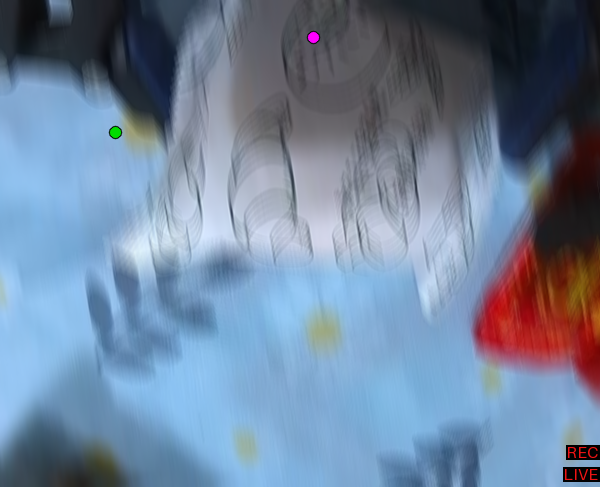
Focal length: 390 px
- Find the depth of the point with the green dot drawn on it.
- 11.9 cm.
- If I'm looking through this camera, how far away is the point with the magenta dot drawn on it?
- 8.0 cm.
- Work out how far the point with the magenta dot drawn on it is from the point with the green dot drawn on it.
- 7.6 cm.
